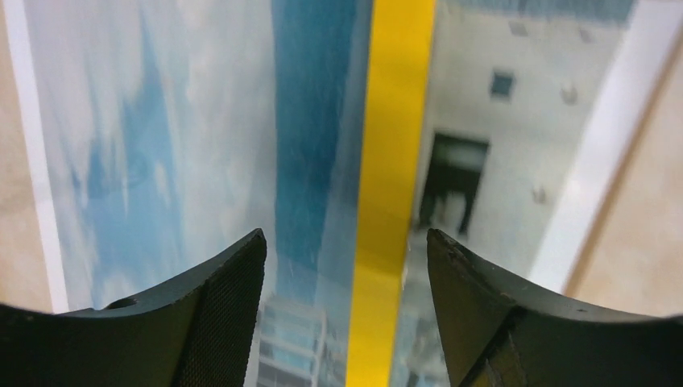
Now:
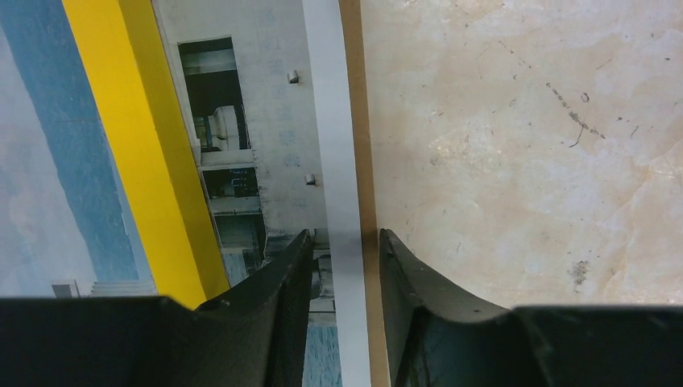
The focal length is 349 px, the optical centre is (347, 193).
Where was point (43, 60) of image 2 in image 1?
[293, 131]
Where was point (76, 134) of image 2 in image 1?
[297, 196]
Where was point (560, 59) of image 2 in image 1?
out of view
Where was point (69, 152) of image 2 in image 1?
[284, 208]
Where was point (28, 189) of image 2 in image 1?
[237, 223]
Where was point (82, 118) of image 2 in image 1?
[307, 187]
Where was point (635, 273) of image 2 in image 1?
out of view
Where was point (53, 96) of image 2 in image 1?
[290, 161]
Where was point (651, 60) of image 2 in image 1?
out of view
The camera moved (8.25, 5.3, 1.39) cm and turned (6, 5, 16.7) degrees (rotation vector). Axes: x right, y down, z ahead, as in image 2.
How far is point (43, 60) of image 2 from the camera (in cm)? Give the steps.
Same point in image 1: (293, 131)
Lens distortion: small
With the camera's turn undone = (293, 131) rotated by (-6, -5, -16.7) degrees = (252, 189)
Disparity in x = 252 - 43 = 209 px
Pixels from centre = 252 - 347 = -95 px
Depth = (focal length * move right - pixels from centre * move ahead) / disparity = (349 * 8.25 - (-95) * 1.39) / 209 = (2879.25 - (-132.05)) / 209 = 3011.3 / 209 = 14.4 cm
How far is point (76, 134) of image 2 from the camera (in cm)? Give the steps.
Same point in image 1: (297, 196)
Lens distortion: small
With the camera's turn undone = (297, 196) rotated by (-6, -5, -16.7) degrees = (274, 252)
Disparity in x = 274 - 76 = 198 px
Pixels from centre = 274 - 347 = -73 px
Depth = (focal length * move right - pixels from centre * move ahead) / disparity = (349 * 8.25 - (-73) * 1.39) / 198 = (2879.25 - (-101.47)) / 198 = 2980.72 / 198 = 15.1 cm
